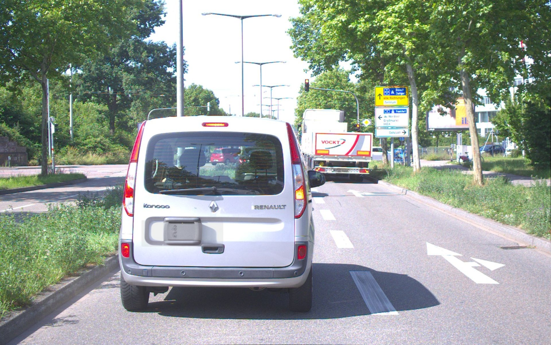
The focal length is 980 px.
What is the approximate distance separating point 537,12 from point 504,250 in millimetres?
15922

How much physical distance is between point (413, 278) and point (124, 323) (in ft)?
14.0

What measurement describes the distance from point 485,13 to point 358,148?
51.3ft

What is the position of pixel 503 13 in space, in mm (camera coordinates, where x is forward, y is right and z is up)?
(28637, 6703, 4495)

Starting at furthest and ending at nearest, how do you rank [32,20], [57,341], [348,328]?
1. [32,20]
2. [348,328]
3. [57,341]

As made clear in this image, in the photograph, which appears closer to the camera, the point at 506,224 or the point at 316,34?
the point at 506,224

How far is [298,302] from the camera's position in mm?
8383

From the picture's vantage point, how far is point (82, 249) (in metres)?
10.3

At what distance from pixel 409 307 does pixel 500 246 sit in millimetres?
6511

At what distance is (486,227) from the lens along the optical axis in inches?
760

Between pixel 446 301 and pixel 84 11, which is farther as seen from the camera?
pixel 84 11

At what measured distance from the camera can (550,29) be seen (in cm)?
2979

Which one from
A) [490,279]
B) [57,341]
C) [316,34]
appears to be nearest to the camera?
[57,341]

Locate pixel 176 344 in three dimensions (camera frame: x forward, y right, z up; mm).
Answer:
(7629, -758, -1352)

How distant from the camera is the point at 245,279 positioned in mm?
7989

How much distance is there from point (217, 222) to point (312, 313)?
3.81 ft

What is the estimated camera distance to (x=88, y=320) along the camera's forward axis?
27.7 ft

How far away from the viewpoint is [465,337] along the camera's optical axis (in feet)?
26.1

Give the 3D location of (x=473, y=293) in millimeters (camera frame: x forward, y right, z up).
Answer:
(10395, 2114, -1304)

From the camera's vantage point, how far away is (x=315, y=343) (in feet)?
25.2

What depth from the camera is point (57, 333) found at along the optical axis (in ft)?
26.0

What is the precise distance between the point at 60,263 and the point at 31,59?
4099 cm

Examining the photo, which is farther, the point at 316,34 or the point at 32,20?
the point at 316,34
